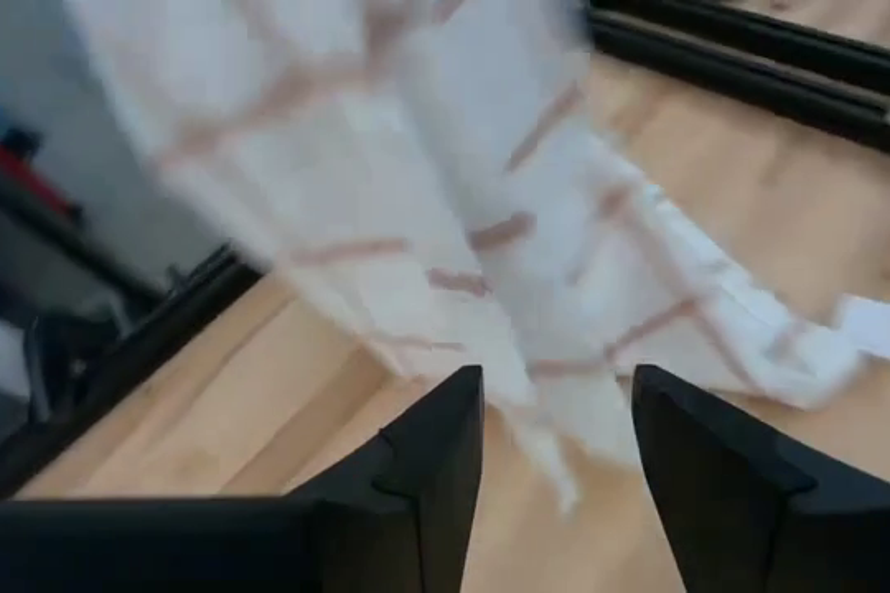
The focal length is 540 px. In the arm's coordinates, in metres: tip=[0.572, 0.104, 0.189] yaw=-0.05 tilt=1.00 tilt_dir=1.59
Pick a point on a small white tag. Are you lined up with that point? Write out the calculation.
Small white tag: at (879, 323)
Spot straight below the gripper: (581, 562)
Offset right in the picture ~ 0.163 m
Offset up in the picture ~ 0.105 m
Picture right, in the arm's axes = (cos(yaw), sin(yaw)) = (cos(-0.05), sin(-0.05)) = (0.999, -0.050)
Picture up, in the arm's axes = (-sin(yaw), cos(yaw)) = (0.050, 0.999)
Move = offset right * picture right + offset up * picture up = 0.163 * (0.999, -0.050) + 0.105 * (0.050, 0.999) = (0.168, 0.097) m
New position = tip + move = (0.572, 0.104) + (0.168, 0.097) = (0.740, 0.201) m
Length of the move = sqrt(0.168**2 + 0.097**2) = 0.194 m
Lined up (within 0.02 m)? 0.194 >= 0.02, so no
